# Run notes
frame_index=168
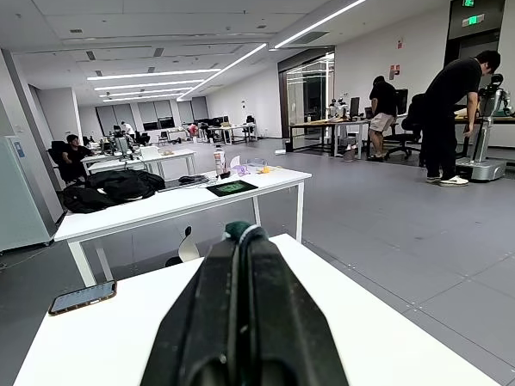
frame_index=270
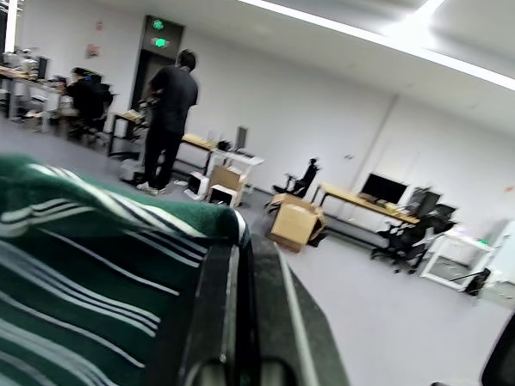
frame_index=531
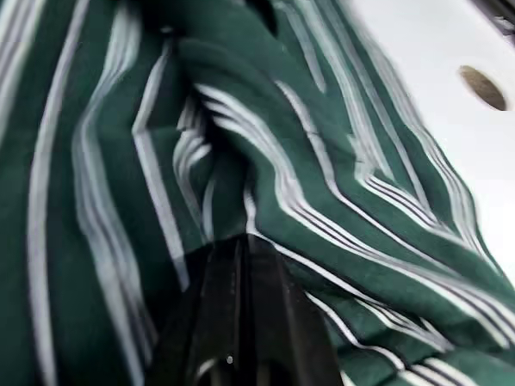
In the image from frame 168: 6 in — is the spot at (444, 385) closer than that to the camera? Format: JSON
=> {"value": false}
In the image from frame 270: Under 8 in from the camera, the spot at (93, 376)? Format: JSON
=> {"value": true}
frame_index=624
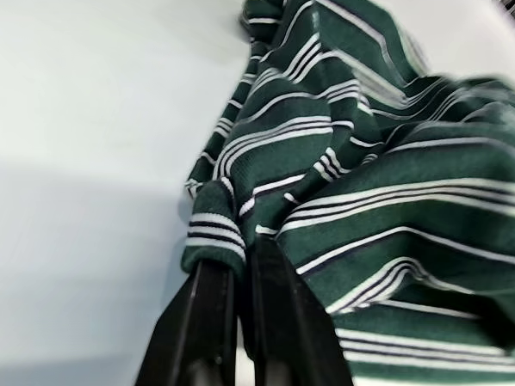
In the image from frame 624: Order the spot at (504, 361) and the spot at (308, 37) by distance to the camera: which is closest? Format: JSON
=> {"value": "spot at (504, 361)"}
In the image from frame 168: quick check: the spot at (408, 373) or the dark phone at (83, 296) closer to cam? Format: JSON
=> {"value": "spot at (408, 373)"}
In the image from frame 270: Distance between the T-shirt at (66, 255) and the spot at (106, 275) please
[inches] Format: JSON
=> {"value_in": 0.7}
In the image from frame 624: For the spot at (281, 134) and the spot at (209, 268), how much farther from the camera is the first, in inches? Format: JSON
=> {"value_in": 1.7}
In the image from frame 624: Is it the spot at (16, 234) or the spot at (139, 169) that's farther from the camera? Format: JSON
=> {"value": "spot at (139, 169)"}
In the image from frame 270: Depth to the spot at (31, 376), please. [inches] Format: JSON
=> {"value_in": 4.1}
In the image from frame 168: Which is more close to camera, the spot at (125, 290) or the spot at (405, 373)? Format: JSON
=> {"value": "spot at (405, 373)"}
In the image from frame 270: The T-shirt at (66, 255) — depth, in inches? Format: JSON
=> {"value_in": 3.9}
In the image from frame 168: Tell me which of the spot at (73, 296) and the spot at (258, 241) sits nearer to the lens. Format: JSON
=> {"value": "spot at (258, 241)"}
